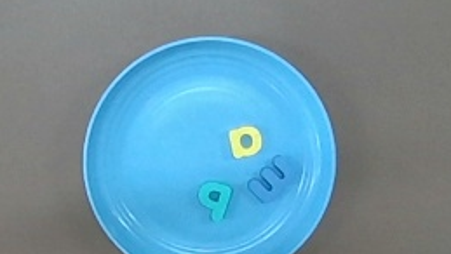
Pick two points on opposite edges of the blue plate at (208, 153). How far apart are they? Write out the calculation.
Actual size ≈ 19.5 cm
Edges: (84, 160), (335, 160)
Apparent size = 335 - 84 = 251 px
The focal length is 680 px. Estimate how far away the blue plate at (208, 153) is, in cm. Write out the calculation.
Depth = focal length × actual size / apparent size = 680 × 19.5 / 251 = 52.8 cm
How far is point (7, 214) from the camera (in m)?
0.56
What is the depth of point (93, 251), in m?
0.56
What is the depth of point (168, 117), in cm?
53.5
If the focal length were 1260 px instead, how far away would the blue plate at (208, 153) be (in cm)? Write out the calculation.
Depth = focal length × actual size / apparent size = 1260 × 19.5 / 251 = 97.9 cm
